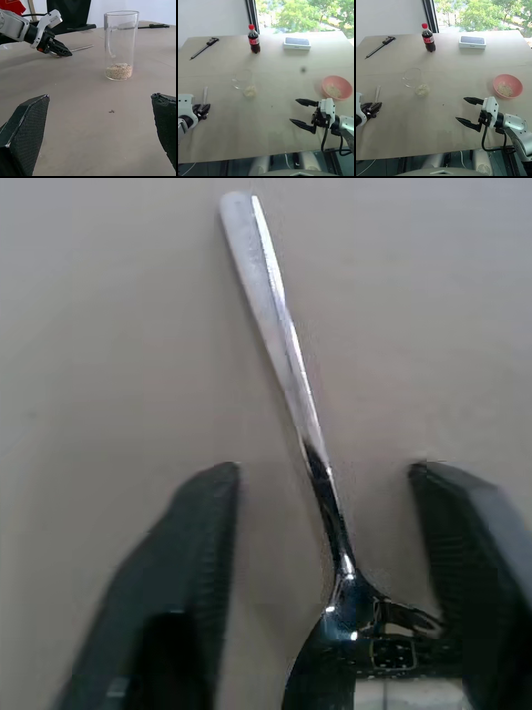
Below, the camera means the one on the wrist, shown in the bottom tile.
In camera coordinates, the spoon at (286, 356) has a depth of 11.1 centimetres.
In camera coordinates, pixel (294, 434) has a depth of 10.5 centimetres.
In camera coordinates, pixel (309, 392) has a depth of 10.6 centimetres.
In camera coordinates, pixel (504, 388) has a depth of 10.2 centimetres.
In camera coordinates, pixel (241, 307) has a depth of 11.6 centimetres.
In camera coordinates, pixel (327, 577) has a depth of 9.7 centimetres.
